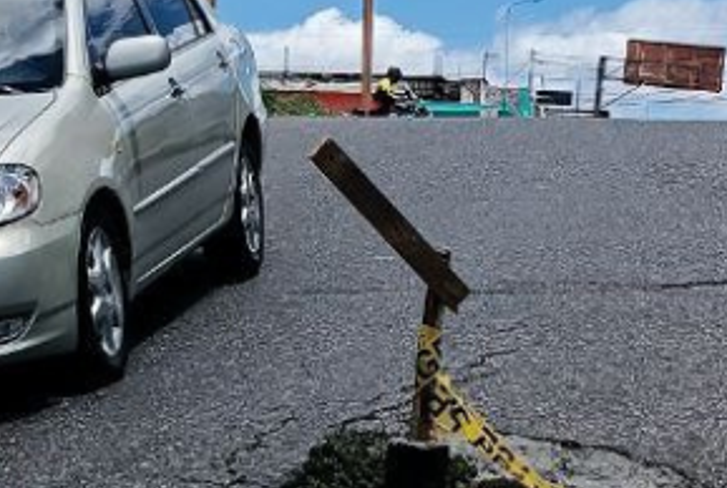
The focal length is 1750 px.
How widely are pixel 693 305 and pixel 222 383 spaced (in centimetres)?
240

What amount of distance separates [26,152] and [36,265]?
1.42ft

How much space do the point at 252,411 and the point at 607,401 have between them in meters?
1.28

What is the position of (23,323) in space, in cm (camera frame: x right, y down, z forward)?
(-118, 28, 606)

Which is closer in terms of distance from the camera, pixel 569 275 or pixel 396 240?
pixel 396 240

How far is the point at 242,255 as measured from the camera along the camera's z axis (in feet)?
28.4

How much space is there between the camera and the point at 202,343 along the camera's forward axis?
24.0 ft

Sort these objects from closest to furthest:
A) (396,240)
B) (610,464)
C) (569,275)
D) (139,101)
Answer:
(396,240)
(610,464)
(139,101)
(569,275)

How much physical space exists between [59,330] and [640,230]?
4509mm

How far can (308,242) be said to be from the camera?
32.0 ft

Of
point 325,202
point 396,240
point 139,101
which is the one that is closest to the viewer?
point 396,240

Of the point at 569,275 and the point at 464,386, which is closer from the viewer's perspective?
the point at 464,386

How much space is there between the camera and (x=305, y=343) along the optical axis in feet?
23.7

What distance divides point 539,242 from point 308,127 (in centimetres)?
852

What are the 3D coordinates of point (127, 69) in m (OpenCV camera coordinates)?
(-0.93, -0.69, 6.87)

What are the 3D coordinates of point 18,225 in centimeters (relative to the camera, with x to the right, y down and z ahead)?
(-120, -7, 605)

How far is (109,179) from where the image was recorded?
6690mm

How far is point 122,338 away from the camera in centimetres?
669

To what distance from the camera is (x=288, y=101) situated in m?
43.7

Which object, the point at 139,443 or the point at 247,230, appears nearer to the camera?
the point at 139,443

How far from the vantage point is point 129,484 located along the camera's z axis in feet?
17.5

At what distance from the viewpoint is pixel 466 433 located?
16.1 ft

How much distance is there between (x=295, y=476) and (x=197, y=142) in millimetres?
2789
